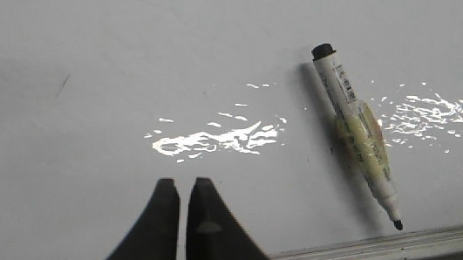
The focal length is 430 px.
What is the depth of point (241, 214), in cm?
28.7
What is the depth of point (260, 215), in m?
0.290
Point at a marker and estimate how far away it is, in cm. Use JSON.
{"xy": [359, 128], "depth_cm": 27.5}
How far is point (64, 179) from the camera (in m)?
0.270
